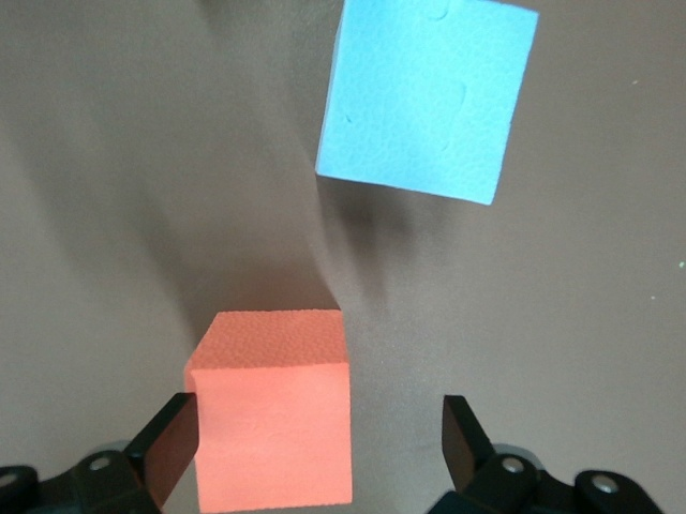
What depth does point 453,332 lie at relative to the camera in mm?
215

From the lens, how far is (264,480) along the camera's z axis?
0.506 ft

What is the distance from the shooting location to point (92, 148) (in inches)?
7.08

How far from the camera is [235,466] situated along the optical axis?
0.152 meters

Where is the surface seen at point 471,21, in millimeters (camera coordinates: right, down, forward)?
(37, -72, 123)

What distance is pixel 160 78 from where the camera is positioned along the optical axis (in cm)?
17.6

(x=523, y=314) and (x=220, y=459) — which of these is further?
(x=523, y=314)

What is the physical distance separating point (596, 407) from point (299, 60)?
0.790 feet

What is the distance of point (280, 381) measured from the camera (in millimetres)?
145

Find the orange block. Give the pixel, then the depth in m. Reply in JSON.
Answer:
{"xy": [274, 419], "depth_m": 0.149}

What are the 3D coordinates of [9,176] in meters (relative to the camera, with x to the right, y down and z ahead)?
(-0.147, -0.037, 0.180)

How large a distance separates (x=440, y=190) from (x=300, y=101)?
3.32 inches

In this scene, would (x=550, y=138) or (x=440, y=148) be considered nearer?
(x=440, y=148)

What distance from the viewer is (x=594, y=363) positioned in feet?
0.743

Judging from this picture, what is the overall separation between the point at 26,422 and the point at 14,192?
0.115 metres

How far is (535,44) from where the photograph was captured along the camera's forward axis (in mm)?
185

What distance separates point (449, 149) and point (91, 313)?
178 mm

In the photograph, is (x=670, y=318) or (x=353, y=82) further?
(x=670, y=318)
